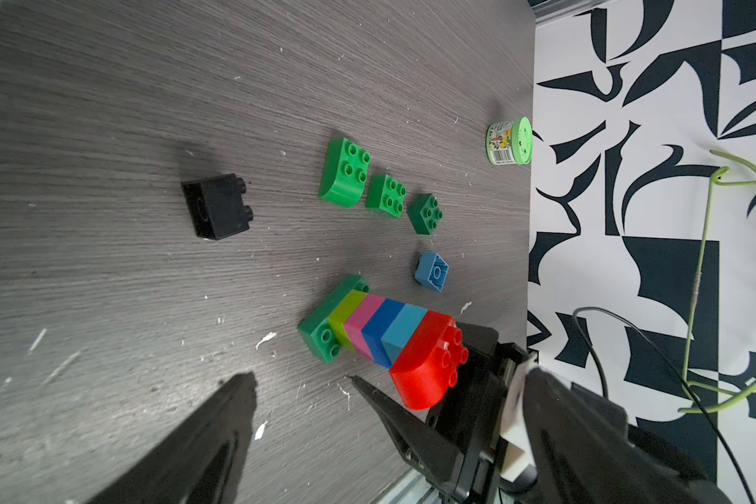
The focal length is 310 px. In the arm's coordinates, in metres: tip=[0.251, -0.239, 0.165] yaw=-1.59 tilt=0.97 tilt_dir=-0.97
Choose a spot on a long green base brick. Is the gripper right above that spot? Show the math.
Long green base brick: pixel (325, 322)
Going straight down, the gripper lands at: (201, 309)
Gap right in the image ≈ 0.081 m
Gap up in the image ≈ -0.022 m
Image right, in the arm's axes = (cos(yaw), sin(yaw)) = (cos(-1.59), sin(-1.59)) = (-0.019, -1.000)
Image up, in the arm's axes = (-sin(yaw), cos(yaw)) = (1.000, -0.019)
Move = gap right · image right + gap up · image up = 0.081 · (-0.019, -1.000) + (-0.022) · (1.000, -0.019) = (-0.024, -0.081) m
Target = tip + move = (0.251, -0.239) + (-0.024, -0.081) = (0.227, -0.320) m
Distance to move = √((-0.024)² + (-0.081)²) = 0.084 m
Lined up (within 0.02 m)? 0.084 ≥ 0.02, so no
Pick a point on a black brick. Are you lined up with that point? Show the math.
Black brick: pixel (218, 205)
Going straight down, the gripper lands at: (201, 309)
Gap right in the image ≈ -0.005 m (measured parallel to the ground, though from here the point appears right of the landing spot)
Gap up in the image ≈ 0.058 m
Image right, in the arm's axes = (cos(yaw), sin(yaw)) = (cos(-1.59), sin(-1.59)) = (-0.019, -1.000)
Image up, in the arm's axes = (-sin(yaw), cos(yaw)) = (1.000, -0.019)
Move = gap right · image right + gap up · image up = -0.005 · (-0.019, -1.000) + 0.058 · (1.000, -0.019) = (0.058, 0.004) m
Target = tip + move = (0.251, -0.239) + (0.058, 0.004) = (0.309, -0.235) m
Distance to move = √(0.058² + 0.004²) = 0.058 m
Lined up (within 0.02 m)? 0.058 ≥ 0.02, so no
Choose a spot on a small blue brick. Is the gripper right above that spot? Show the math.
Small blue brick: pixel (432, 270)
Going straight down, the gripper lands at: (201, 309)
Gap right in the image ≈ 0.228 m
Gap up in the image ≈ 0.000 m
Image right, in the arm's axes = (cos(yaw), sin(yaw)) = (cos(-1.59), sin(-1.59)) = (-0.019, -1.000)
Image up, in the arm's axes = (-sin(yaw), cos(yaw)) = (1.000, -0.019)
Move = gap right · image right + gap up · image up = 0.228 · (-0.019, -1.000) + 0.000 · (1.000, -0.019) = (-0.004, -0.228) m
Target = tip + move = (0.251, -0.239) + (-0.004, -0.228) = (0.247, -0.467) m
Distance to move = √((-0.004)² + (-0.228)²) = 0.228 m
Lined up (within 0.02 m)? 0.228 ≥ 0.02, so no
